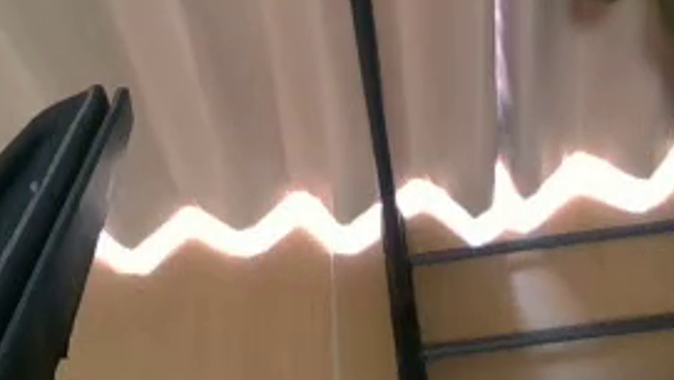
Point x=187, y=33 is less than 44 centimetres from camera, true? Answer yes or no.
No
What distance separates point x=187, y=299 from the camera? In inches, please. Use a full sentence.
Relative to the camera, point x=187, y=299 sits at a depth of 52.6 inches.
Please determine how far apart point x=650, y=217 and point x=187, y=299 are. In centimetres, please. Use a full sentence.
Measured in 3D, the distance from point x=650, y=217 to point x=187, y=299 is 74.4 centimetres.
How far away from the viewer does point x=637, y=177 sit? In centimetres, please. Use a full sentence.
The camera is separated from point x=637, y=177 by 130.0 centimetres.
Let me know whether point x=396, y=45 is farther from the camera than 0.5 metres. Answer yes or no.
Yes
